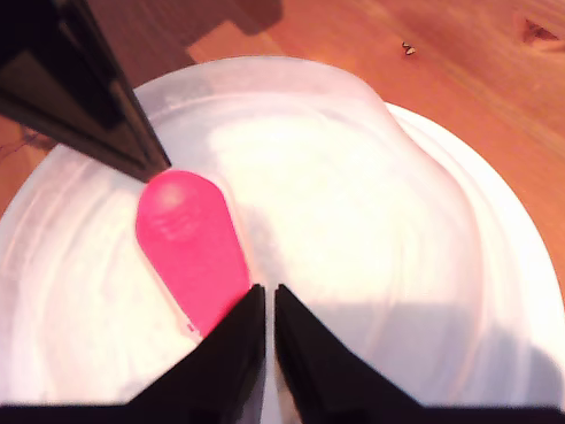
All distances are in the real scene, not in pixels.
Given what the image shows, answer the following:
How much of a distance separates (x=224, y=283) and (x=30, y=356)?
0.089m

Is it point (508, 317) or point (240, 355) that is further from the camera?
point (508, 317)

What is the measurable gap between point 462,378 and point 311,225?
77 mm

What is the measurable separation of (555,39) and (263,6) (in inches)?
6.09

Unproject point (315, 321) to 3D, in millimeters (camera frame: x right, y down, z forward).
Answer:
(7, 23, 110)

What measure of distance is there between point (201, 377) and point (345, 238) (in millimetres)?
127

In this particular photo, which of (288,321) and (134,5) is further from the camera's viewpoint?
(134,5)

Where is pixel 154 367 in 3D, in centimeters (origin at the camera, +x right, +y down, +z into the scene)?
(-4.7, 5.7, 19.3)

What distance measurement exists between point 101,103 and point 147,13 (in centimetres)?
20.5

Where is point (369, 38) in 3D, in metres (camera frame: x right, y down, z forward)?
(0.045, -0.090, 0.268)

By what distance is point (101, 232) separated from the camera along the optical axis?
0.705 feet

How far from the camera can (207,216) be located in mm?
157

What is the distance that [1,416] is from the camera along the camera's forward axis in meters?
0.056

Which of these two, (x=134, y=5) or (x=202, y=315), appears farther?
(x=134, y=5)

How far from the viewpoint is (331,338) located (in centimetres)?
10.2

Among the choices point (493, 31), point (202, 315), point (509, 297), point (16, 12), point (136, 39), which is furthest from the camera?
point (136, 39)

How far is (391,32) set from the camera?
0.266m

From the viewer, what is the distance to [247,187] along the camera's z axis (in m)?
0.224

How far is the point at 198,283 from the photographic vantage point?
0.507 feet

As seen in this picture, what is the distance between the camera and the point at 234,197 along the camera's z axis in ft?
0.732

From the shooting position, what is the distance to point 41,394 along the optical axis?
185 millimetres

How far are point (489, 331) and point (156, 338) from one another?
0.384 feet

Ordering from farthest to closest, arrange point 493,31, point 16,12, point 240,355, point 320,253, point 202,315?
point 493,31
point 320,253
point 202,315
point 16,12
point 240,355
